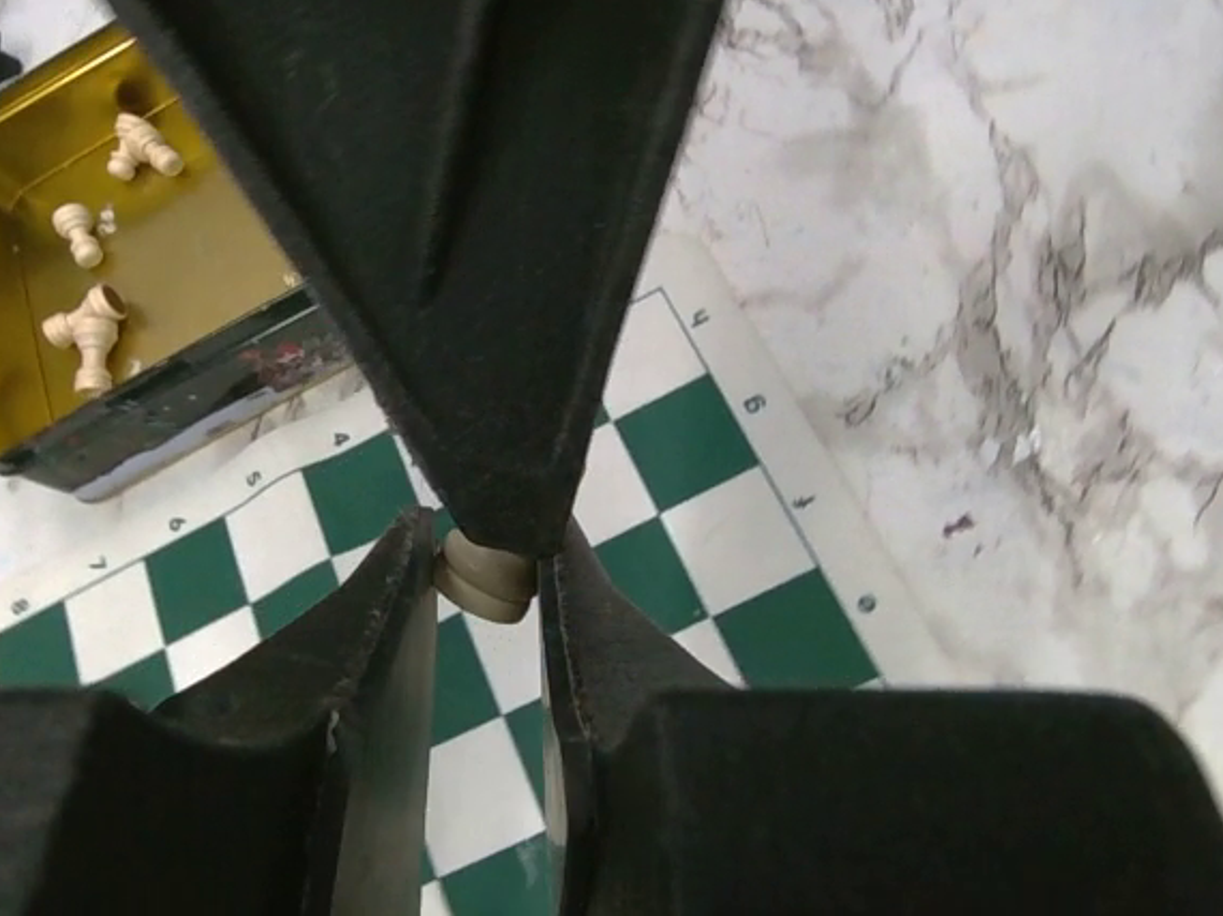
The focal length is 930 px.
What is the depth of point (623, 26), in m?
0.10
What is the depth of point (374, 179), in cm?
10.3
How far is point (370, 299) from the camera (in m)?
0.11
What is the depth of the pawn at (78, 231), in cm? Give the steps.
True span ≈ 3.1 cm
Edges: (64, 204), (95, 265)
Span in pixels = √((95 - 64)² + (265 - 204)²) = 68 px
Depth = focal length · true span / span in pixels = 930 · 3.1 / 68 = 42.4 cm
